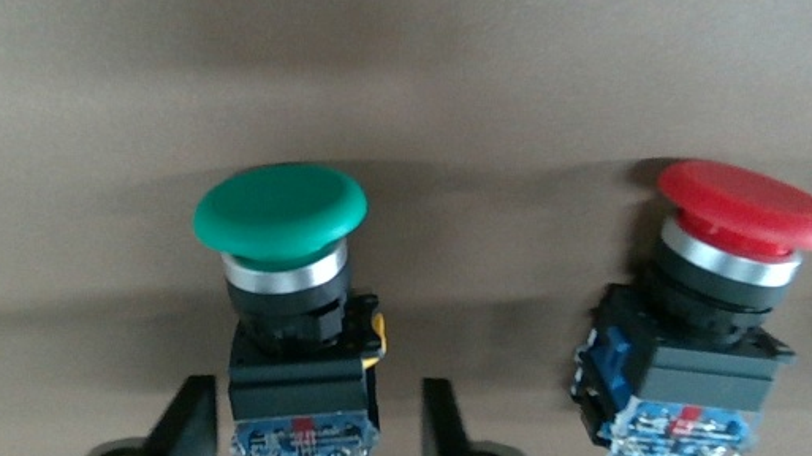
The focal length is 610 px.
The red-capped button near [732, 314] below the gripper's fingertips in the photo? No
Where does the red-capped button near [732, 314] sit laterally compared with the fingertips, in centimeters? Right 9.7 centimeters
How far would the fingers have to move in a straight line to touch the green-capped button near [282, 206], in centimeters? 6.3 centimeters
